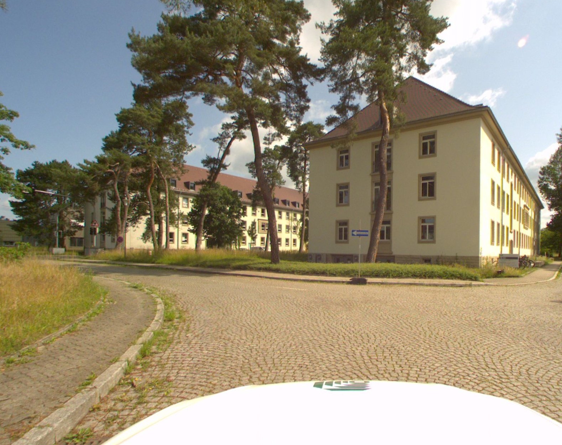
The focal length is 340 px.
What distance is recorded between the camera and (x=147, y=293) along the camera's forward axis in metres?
11.2

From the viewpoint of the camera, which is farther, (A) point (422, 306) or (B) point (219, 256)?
(B) point (219, 256)

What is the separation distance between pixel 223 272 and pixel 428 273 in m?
11.8

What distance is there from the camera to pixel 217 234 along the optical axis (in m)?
62.5

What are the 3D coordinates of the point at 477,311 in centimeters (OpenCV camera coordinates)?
(475, 210, 755)

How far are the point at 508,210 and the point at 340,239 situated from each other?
771 inches

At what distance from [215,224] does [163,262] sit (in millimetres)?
29776

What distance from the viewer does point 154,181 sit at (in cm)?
4694

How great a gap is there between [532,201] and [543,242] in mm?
23198

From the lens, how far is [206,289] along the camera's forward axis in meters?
13.1

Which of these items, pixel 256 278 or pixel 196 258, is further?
pixel 196 258

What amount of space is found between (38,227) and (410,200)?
216 feet

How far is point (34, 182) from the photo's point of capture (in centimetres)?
6765

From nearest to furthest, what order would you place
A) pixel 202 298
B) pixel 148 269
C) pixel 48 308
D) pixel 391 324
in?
pixel 391 324 < pixel 48 308 < pixel 202 298 < pixel 148 269

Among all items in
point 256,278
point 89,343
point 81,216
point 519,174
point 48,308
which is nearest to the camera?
point 89,343

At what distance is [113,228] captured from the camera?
41190mm

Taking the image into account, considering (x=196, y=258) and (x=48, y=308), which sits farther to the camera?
(x=196, y=258)

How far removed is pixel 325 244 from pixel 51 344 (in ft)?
97.2

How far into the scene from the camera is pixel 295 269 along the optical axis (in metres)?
19.4

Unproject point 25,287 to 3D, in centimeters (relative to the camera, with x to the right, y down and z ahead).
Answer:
(-466, 123, 724)

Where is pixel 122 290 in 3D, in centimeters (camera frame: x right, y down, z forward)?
(-496, 221, 1198)

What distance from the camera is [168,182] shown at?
48.7 metres

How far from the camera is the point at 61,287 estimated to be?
7.88m
